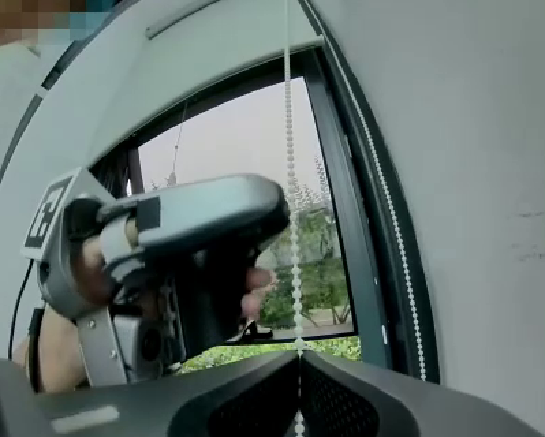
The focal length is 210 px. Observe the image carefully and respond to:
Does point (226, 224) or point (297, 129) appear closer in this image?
point (226, 224)

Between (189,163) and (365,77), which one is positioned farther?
(189,163)

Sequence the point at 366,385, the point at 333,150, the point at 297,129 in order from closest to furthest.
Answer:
the point at 366,385 → the point at 333,150 → the point at 297,129

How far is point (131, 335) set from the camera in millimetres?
88

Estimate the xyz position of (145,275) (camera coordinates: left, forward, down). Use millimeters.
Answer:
(78, 115, 31)

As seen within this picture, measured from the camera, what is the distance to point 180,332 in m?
0.125

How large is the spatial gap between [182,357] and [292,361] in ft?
0.277

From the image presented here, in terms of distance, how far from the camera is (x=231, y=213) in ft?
0.338

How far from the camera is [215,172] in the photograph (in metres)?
0.619

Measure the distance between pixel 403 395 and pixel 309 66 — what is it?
0.531m

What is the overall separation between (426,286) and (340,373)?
16.8 cm

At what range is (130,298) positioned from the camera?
115 mm

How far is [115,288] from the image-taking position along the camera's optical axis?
10.7 centimetres

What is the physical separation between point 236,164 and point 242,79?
24.3cm

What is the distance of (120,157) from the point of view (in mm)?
681

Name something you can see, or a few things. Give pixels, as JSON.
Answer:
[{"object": "bead chain", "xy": [291, 183]}]

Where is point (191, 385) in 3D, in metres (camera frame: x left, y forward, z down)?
(0.032, 0.058, 0.058)

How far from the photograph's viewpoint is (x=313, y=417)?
2.78 inches
